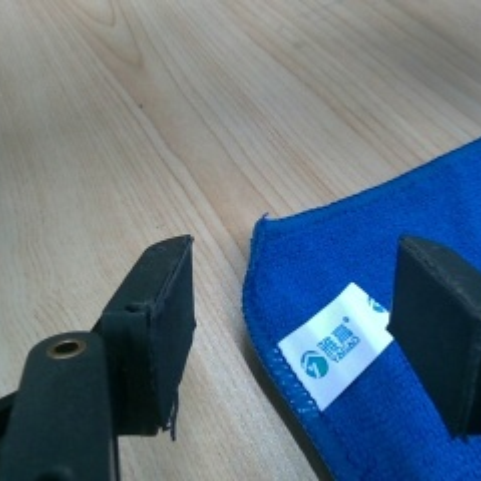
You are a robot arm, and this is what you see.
For the small white label to end up horizontally centred in the image, which way sideways does it need to move?
Answer: left
Is the small white label narrower than 10 millimetres or not? True or false?
Answer: false
